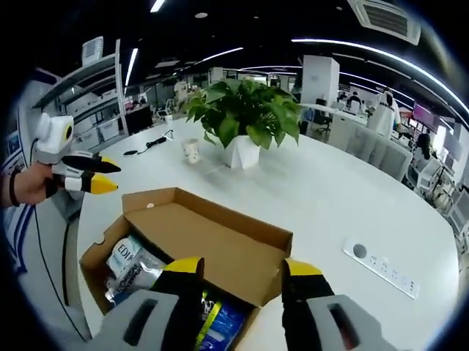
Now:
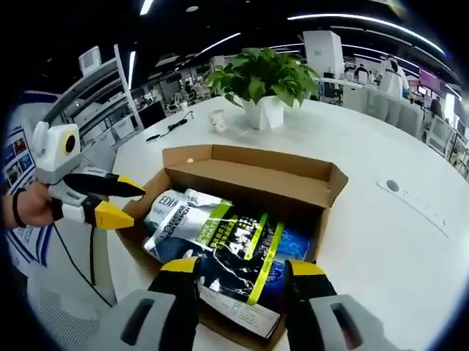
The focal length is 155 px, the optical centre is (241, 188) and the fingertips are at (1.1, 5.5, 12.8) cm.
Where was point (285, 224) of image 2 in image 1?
[222, 304]
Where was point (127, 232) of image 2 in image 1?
[91, 273]
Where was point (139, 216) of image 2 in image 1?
[101, 259]
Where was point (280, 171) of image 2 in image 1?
[236, 231]
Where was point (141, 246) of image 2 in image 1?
[102, 293]
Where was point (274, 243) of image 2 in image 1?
[210, 319]
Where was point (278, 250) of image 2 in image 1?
[212, 326]
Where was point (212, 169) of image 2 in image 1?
[170, 221]
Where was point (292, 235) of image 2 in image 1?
[229, 313]
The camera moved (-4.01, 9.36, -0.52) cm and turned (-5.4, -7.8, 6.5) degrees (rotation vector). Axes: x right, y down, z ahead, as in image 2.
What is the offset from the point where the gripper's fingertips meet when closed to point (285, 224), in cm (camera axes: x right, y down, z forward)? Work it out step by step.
Match in image 1: (222, 304)
Lens distortion: too large to triangulate
Estimated depth ≈ 18.0 cm
Right of the camera ≈ 5.3 cm
Down from the camera ≈ 4.4 cm
From the fingertips = (right, down, depth) − fingertips = (5.3, 4.4, 18.0) − (1.1, 5.5, 12.8) = (4.2, -1.1, 5.2) cm
Would closing now pinch that exact spot? no
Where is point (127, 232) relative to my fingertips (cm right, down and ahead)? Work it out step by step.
Match in image 1: (91, 273)
Lens distortion: too large to triangulate
Estimated depth ≈ 20.4 cm
Right of the camera ≈ -19.7 cm
Down from the camera ≈ 7.6 cm
From the fingertips = (right, down, depth) − fingertips = (-19.7, 7.6, 20.4) − (1.1, 5.5, 12.8) = (-20.8, 2.1, 7.6) cm
Would closing now pinch that exact spot? no
